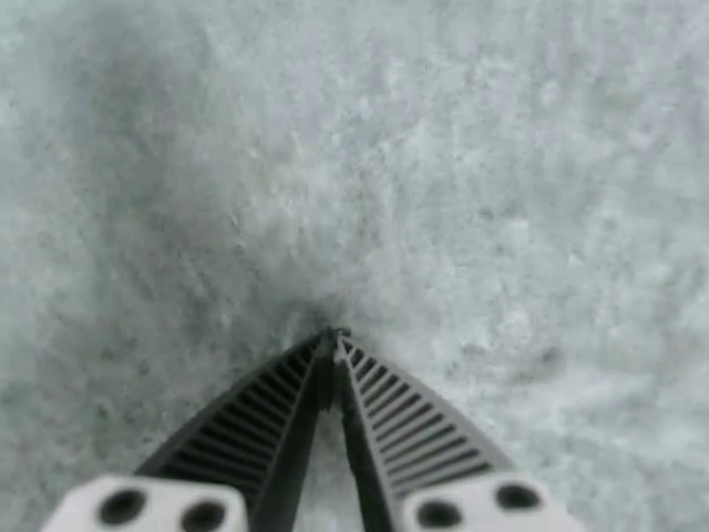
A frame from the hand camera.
Report the depth difference of pixel column 42, row 231 with respect to pixel column 695, row 505. Use meters.
=> approx. 0.031 metres
How much distance lies between pixel column 18, row 439 and pixel column 132, row 427, point to point? Use meters.
=> approx. 0.033 metres
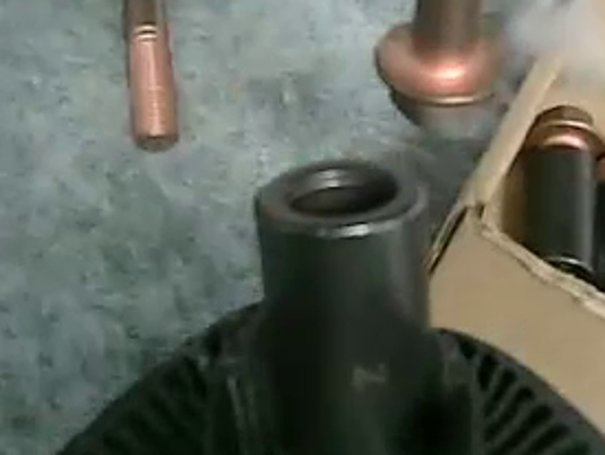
Report the depth difference of pixel column 590, row 174 with respect to pixel column 210, row 394. Use meters.
=> approx. 0.124 metres
How much distance lies between pixel column 511, row 7 and pixel column 168, row 449, point to point? Use meters.
=> approx. 0.222 metres
